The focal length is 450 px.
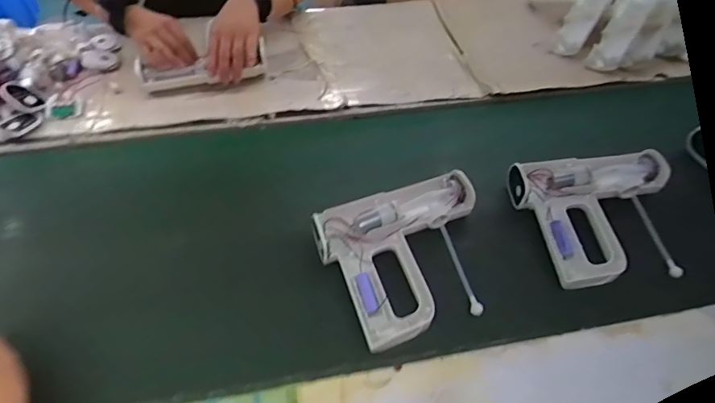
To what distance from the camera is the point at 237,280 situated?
73.6cm

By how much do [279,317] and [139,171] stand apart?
0.315 m

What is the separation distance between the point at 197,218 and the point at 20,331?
283 millimetres

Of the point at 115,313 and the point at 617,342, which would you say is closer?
the point at 617,342

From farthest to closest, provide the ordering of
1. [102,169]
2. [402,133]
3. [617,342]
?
[402,133]
[102,169]
[617,342]

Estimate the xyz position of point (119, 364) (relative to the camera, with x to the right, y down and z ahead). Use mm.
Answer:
(-363, 249, 692)

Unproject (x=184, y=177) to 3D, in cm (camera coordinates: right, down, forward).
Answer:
(-26.6, -3.7, 69.7)

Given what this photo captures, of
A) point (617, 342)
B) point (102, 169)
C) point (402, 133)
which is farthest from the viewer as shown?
point (402, 133)

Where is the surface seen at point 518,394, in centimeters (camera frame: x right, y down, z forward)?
(15.8, 18.9, 44.5)

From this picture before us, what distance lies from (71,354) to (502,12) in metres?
0.990

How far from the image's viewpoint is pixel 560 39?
2.766ft

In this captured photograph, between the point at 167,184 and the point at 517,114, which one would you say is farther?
the point at 517,114

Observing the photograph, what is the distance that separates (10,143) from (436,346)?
0.681m

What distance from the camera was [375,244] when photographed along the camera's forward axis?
564 millimetres

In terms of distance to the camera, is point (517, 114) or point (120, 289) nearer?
point (120, 289)

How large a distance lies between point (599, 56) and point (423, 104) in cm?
33.2

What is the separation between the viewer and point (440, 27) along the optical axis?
96.3 cm

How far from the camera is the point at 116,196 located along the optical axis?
69.0cm

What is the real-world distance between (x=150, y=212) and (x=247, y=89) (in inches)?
10.64

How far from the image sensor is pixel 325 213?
1.911 ft

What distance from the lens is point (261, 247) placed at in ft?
2.371

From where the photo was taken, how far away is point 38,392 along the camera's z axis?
636mm

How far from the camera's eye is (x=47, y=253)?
0.665 m
